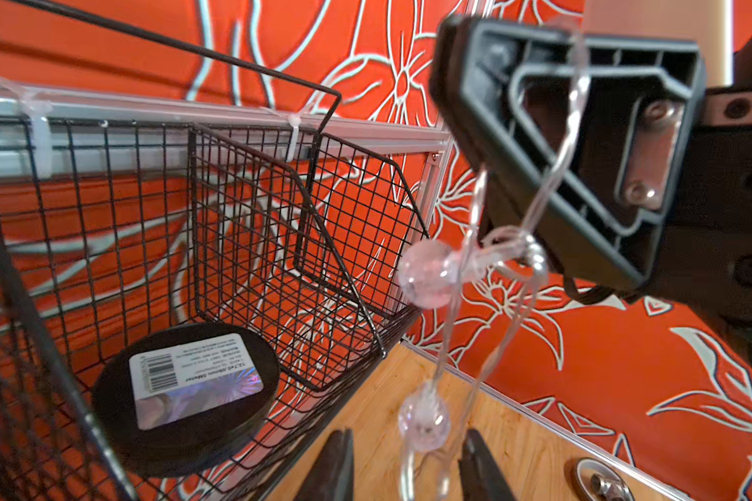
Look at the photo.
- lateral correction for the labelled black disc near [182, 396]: left
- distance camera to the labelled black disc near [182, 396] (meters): 0.166
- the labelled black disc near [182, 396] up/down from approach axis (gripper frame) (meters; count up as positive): -0.045
